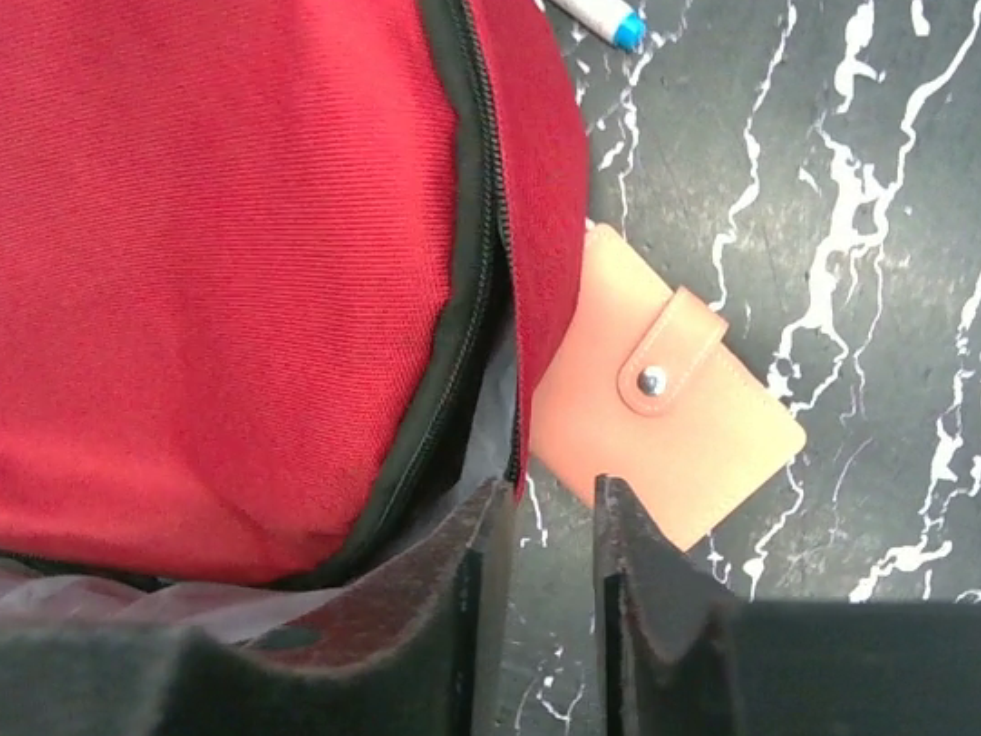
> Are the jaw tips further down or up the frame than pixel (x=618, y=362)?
Down.
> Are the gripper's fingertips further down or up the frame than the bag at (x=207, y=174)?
Down.
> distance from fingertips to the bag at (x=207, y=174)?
0.128 m.
